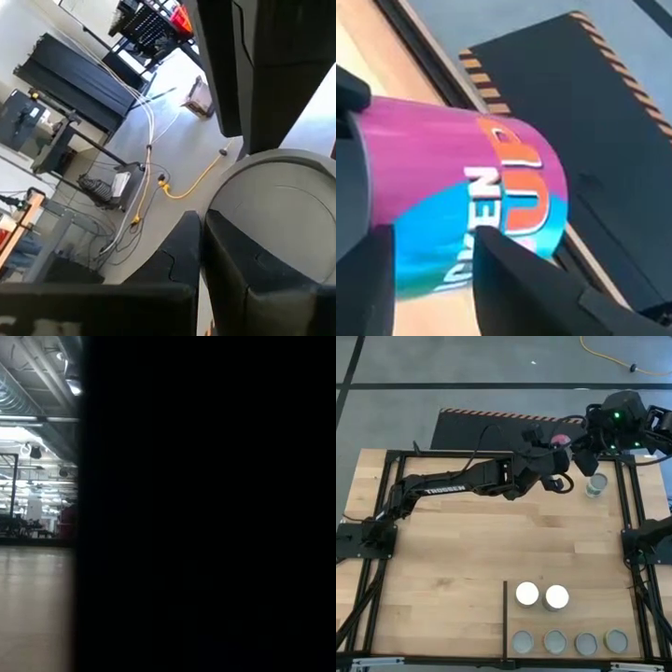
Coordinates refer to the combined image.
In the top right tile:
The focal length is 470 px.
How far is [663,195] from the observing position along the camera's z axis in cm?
153.9

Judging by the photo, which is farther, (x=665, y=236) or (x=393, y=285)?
(x=665, y=236)

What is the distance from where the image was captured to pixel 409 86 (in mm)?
546

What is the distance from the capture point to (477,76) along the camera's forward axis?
156.5cm

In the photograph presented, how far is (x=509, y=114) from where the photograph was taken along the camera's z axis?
1.533 m

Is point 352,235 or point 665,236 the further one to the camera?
point 665,236

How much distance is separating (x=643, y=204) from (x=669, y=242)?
124 millimetres

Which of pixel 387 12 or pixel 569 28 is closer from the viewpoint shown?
pixel 387 12

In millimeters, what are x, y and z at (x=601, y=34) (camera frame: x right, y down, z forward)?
(327, -473, 1787)

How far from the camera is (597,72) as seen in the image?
5.525 ft

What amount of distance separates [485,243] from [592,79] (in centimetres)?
162.4

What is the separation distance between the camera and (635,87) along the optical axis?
168.9 cm

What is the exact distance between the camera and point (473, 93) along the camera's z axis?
0.551 metres

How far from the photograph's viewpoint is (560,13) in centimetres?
178.6

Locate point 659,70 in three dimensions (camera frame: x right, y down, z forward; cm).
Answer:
(51.1, -33.3, 177.7)

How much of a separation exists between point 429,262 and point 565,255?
0.390 m

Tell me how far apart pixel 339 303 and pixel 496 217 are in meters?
0.072
